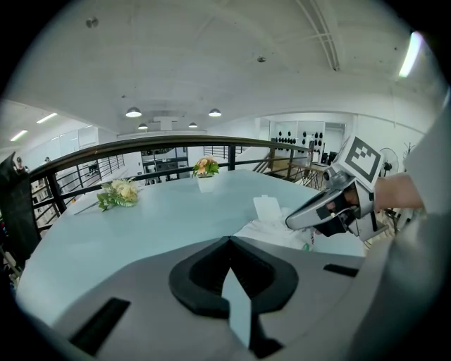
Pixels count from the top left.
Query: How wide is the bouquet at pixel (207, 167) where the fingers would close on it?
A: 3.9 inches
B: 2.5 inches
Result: A
